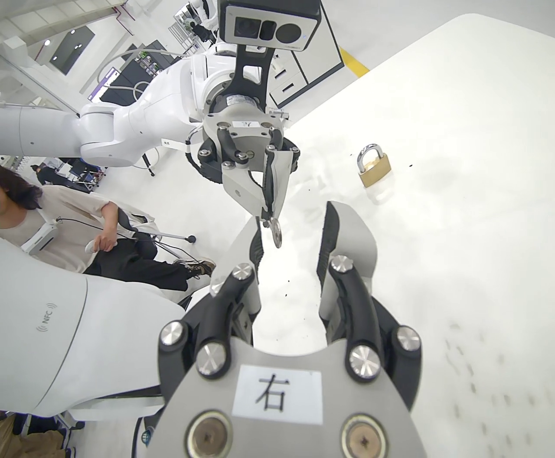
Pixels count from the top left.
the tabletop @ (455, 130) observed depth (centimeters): 28
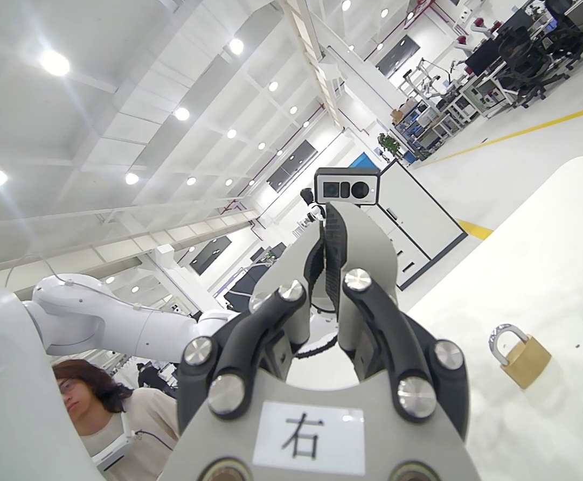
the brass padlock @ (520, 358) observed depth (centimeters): 23
